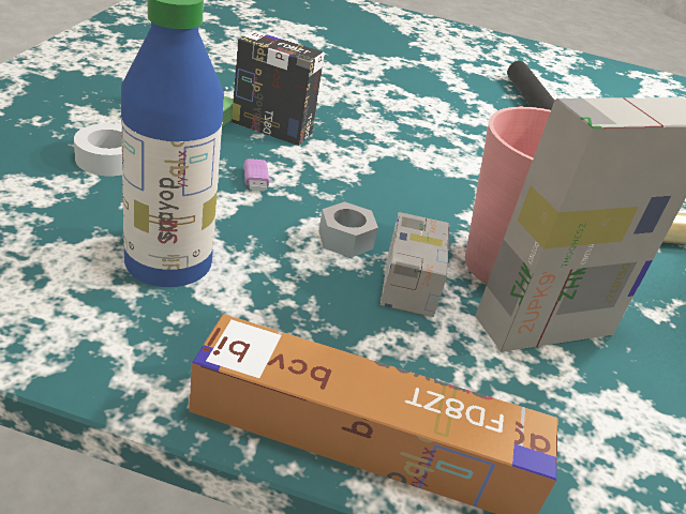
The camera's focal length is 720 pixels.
Please determine whether the surface at (2, 58) is closer to the camera than the bottle at (170, 149).
A: Yes B: No
B
I wonder if the box at (376, 417) is further away from the camera than the surface at (600, 293).
A: Yes B: No
B
Where along the depth axis is the surface at (217, 176), counting from the camera?
A: 2.93 meters B: 0.45 meters C: 1.57 meters D: 0.84 meters
B
How far does the box at (376, 417) sit from the surface at (550, 277)?
A: 0.15 meters B: 0.58 meters C: 0.24 meters D: 0.37 meters
A
